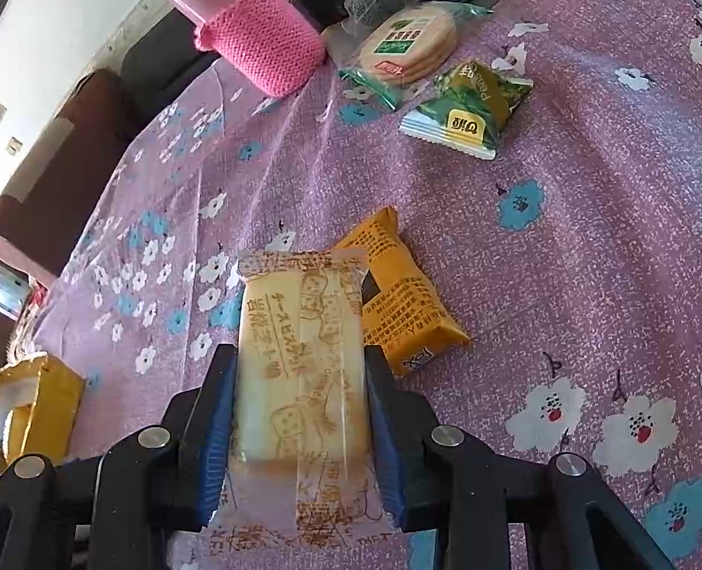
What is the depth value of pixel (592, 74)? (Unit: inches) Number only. 6.2
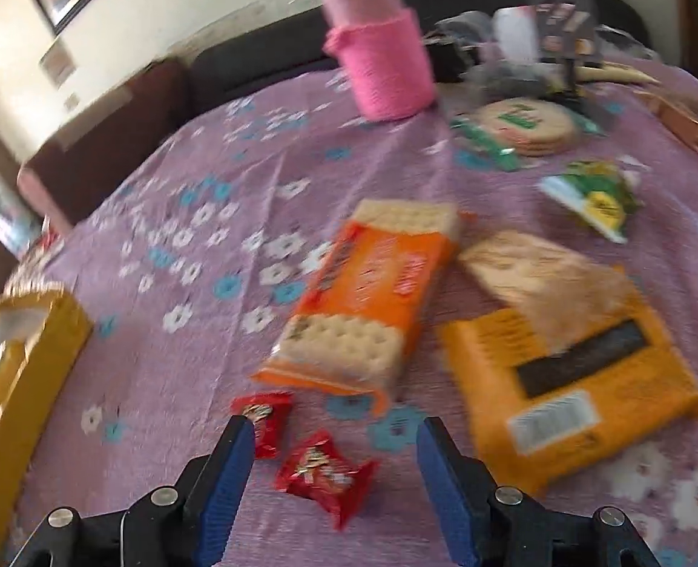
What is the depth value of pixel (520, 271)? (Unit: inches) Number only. 5.6
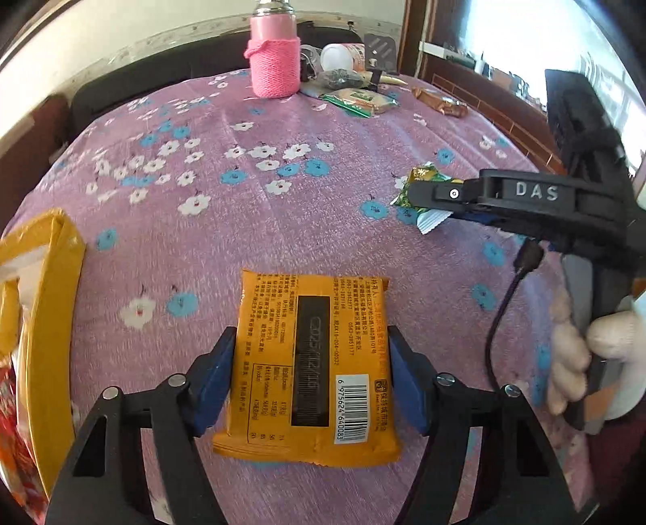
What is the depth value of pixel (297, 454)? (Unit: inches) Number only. 2.9
